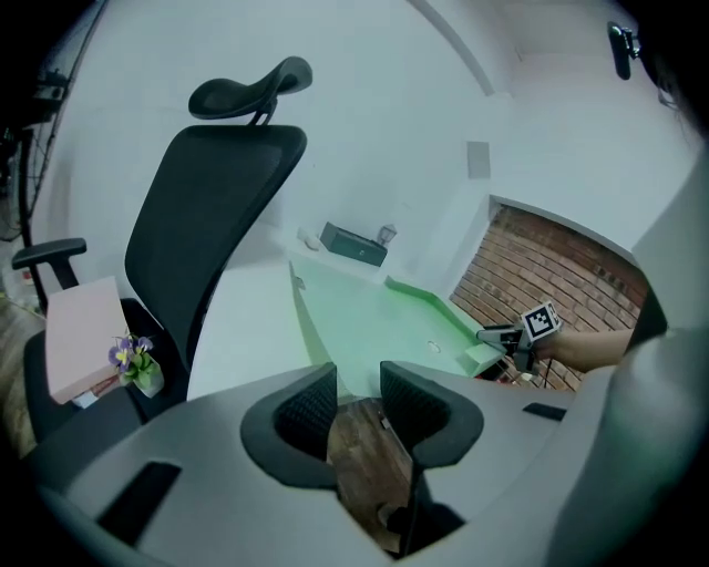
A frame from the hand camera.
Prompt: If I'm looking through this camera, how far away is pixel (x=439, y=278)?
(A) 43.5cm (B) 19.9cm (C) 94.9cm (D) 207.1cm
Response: (C)

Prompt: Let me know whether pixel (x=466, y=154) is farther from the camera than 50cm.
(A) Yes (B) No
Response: (A)

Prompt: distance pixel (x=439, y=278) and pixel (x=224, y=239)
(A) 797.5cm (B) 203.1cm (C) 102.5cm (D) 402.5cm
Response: (C)

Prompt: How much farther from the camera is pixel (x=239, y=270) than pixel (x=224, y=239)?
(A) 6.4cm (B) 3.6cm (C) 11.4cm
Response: (B)

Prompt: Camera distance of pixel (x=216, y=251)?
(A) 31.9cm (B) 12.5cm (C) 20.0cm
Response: (C)

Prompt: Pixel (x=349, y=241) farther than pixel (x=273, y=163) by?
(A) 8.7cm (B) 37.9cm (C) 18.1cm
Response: (B)

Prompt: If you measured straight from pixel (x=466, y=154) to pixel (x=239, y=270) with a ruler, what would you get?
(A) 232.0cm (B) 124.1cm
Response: (B)

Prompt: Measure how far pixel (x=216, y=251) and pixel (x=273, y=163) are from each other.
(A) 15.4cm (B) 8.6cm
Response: (A)

